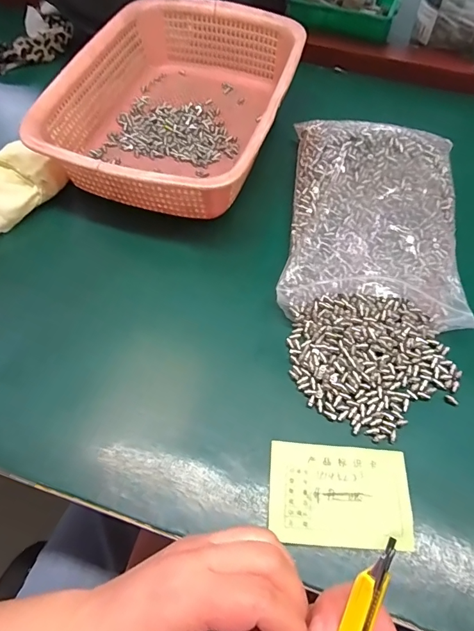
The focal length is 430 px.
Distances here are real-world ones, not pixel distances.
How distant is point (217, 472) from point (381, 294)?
7.90 inches

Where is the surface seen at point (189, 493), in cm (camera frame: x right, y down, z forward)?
(-3.2, 12.2, 29.3)

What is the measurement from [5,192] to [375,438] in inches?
16.02

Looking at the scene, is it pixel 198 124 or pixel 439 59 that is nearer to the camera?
pixel 198 124

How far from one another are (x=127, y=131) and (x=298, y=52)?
210mm

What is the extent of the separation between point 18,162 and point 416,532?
0.492m

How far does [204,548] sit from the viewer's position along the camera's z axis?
8.37 inches

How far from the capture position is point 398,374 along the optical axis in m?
0.339

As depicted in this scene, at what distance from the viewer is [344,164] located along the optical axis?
42.2 centimetres

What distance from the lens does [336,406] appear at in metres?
0.324

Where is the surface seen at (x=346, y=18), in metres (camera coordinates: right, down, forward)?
(0.154, -0.415, 0.596)

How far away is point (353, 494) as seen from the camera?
0.954 feet

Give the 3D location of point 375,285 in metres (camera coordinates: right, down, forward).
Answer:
(0.123, -0.027, 0.372)

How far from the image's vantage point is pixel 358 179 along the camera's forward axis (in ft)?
1.381

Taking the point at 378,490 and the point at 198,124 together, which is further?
the point at 198,124

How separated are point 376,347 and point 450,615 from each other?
0.181 metres

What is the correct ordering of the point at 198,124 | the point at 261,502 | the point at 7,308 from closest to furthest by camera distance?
the point at 261,502 → the point at 7,308 → the point at 198,124

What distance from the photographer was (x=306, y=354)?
0.347 m

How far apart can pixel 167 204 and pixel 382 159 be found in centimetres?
21.6

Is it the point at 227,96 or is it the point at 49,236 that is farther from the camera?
the point at 227,96

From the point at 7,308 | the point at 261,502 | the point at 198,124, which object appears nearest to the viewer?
the point at 261,502

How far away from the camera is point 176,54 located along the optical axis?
56.8 centimetres

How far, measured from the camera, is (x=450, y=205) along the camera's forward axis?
1.306ft
